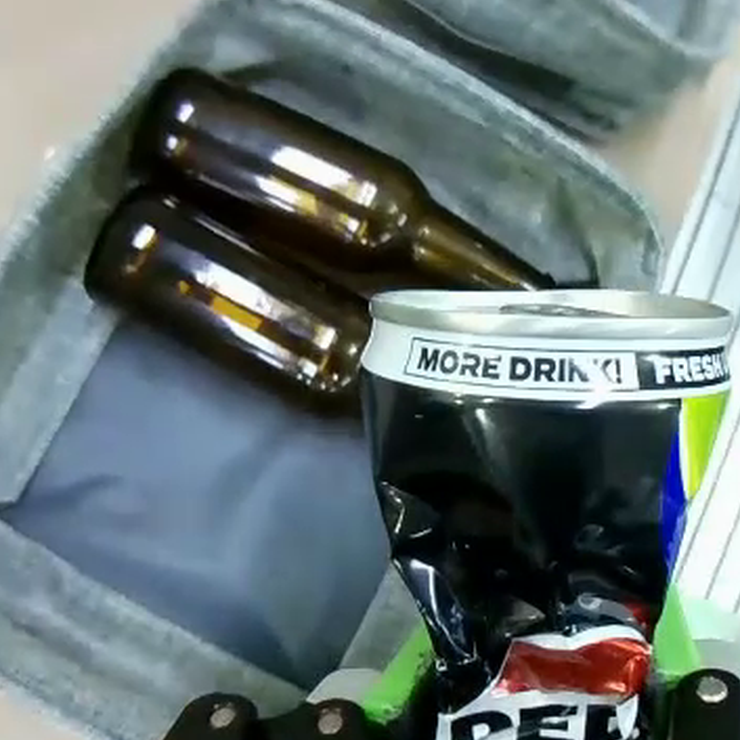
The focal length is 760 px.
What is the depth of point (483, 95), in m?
0.288
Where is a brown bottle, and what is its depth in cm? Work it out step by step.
Location: (361, 210)
Endpoints: (318, 256), (371, 148)
Span in pixels = sqrt((371 - 318)^2 + (256 - 148)^2) = 120 px
Physical span: about 4.9 cm
Depth = focal length * physical span / span in pixels = 760 * 4.9 / 120 = 31.0 cm
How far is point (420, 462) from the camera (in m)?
0.100
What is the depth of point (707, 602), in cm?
50.7
